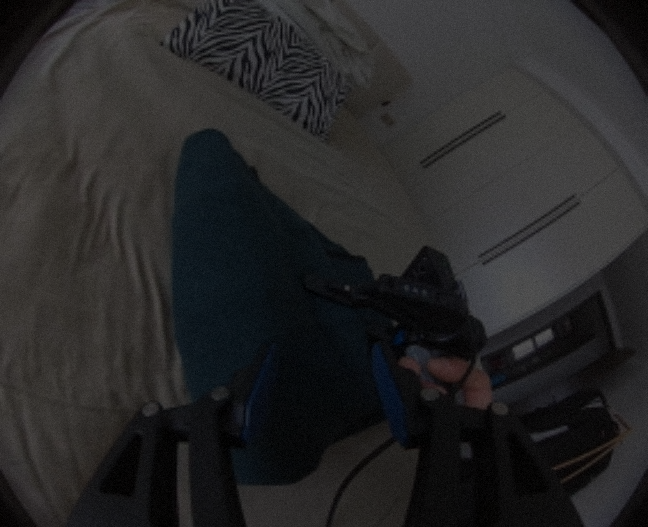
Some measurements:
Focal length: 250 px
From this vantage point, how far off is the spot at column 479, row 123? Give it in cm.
Looks like 140.3 cm.
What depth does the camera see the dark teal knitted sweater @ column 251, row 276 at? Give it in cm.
16.7 cm from the camera.
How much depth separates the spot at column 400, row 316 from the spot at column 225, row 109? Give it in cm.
Close to 11.0 cm.
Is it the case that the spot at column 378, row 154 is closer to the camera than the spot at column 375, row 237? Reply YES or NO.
NO.
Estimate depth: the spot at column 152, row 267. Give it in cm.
Roughly 16.5 cm.
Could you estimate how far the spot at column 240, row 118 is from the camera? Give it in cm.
36.7 cm, roughly.
